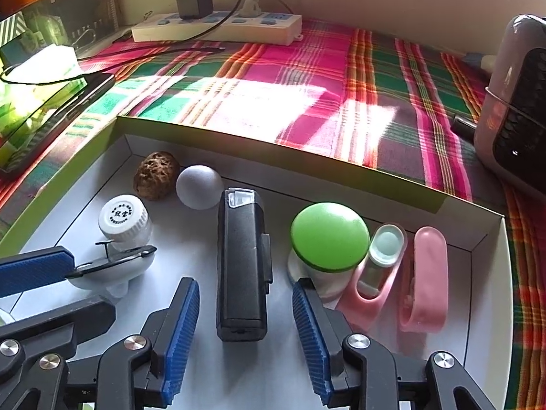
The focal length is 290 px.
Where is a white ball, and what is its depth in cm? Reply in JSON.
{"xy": [198, 183], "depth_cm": 15.2}
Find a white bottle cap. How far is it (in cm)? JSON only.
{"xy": [124, 218], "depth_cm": 14.4}
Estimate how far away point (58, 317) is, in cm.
8.6
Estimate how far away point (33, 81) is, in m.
0.260
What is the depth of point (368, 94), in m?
0.239
